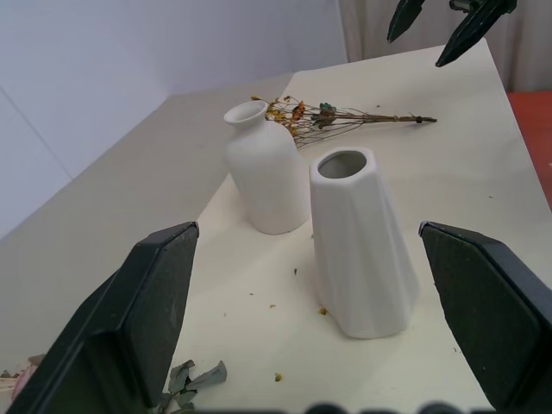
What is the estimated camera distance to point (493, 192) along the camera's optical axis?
352 millimetres

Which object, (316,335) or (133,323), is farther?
(316,335)

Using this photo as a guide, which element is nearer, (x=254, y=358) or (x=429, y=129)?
(x=254, y=358)

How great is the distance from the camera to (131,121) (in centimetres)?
86.1

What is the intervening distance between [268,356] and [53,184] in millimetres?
635

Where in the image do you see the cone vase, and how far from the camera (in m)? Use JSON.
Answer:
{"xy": [358, 250], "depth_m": 0.233}

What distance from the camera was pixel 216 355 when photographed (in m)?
0.305

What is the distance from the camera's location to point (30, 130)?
25.95 inches

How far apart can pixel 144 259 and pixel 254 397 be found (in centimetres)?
23.6

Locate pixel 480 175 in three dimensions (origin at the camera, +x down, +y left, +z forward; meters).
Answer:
(-0.038, -0.230, 0.378)

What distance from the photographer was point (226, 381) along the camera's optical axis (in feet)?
0.925

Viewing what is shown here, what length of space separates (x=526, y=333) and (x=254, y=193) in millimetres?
325

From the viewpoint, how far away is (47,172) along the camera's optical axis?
0.686 meters

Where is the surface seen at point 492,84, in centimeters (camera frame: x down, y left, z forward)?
(-19.3, -33.4, 51.9)

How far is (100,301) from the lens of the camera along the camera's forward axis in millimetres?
64

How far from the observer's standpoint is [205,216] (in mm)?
487

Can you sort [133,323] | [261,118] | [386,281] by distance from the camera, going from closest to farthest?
[133,323] → [386,281] → [261,118]

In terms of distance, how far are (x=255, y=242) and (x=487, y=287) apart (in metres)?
0.347
